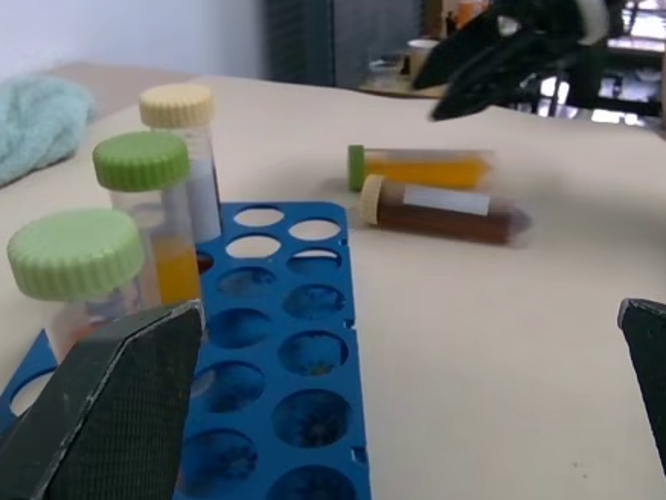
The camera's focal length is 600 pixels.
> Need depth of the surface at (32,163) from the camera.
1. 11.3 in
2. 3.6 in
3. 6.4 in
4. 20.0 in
4. 20.0 in
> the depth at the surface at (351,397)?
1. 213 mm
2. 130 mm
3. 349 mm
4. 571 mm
1. 213 mm
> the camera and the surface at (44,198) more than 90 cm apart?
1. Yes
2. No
2. No
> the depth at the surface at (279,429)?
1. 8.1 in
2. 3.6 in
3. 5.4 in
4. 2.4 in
1. 8.1 in
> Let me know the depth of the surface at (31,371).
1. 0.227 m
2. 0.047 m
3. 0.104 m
1. 0.227 m
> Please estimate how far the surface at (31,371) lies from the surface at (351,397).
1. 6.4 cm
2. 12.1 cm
2. 12.1 cm
